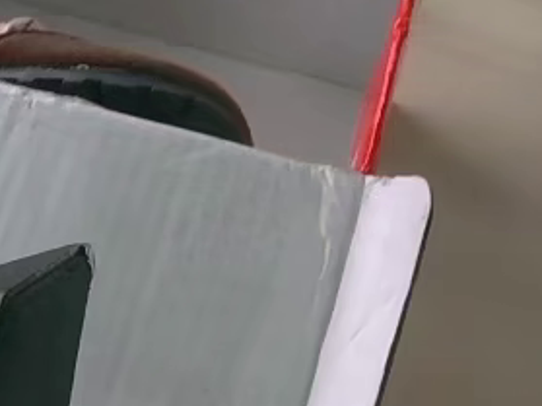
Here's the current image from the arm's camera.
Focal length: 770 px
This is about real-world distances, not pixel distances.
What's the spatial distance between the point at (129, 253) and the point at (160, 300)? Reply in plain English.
The 3D distance between the point at (129, 253) and the point at (160, 300) comes to 1.1 cm.
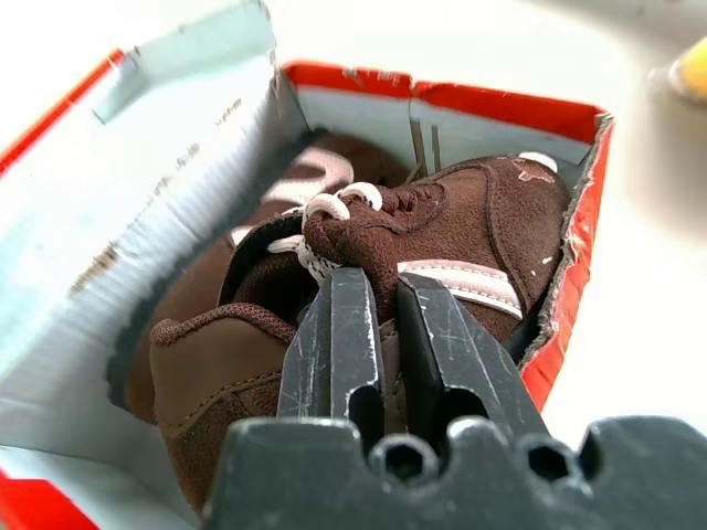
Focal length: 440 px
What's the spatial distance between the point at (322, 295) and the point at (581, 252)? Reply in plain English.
The 3D distance between the point at (322, 295) and the point at (581, 252) comes to 8.5 cm.
